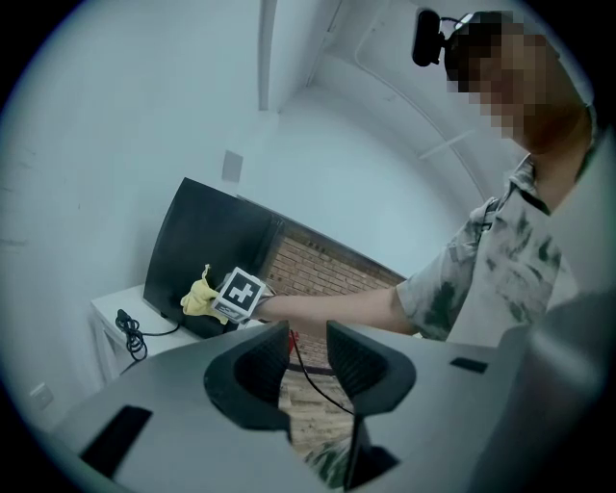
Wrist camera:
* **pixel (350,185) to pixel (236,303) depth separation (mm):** 1109
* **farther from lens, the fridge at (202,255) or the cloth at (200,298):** fridge
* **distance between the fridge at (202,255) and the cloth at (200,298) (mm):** 134
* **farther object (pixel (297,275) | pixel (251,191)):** pixel (297,275)
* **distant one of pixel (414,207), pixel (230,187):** pixel (414,207)
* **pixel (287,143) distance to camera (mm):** 1182
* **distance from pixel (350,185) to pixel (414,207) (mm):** 958
